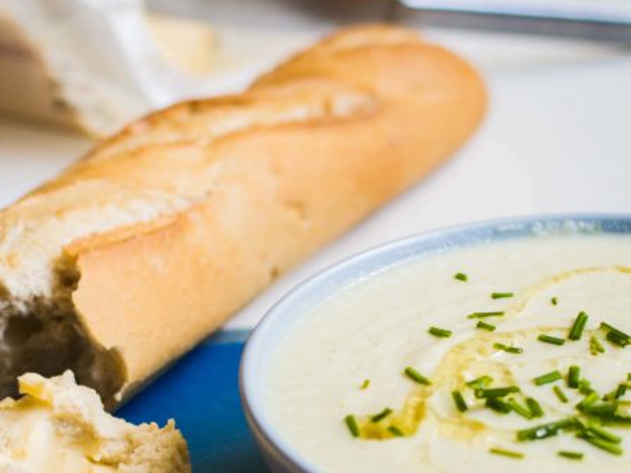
Check the length of the chopped chive at (545, 430). Tell me briefly.
End to end, the chopped chive at (545, 430) spans about 0.016 m.
Looking at the chopped chive at (545, 430), how wide is it? Tell me briefly.
The chopped chive at (545, 430) is roughly 0.003 m across.
What is the Euclidean distance between the baguette at (185, 216) and the chopped chive at (545, 430)? Tell me briefly.
Going straight from the baguette at (185, 216) to the chopped chive at (545, 430) covers 0.191 m.
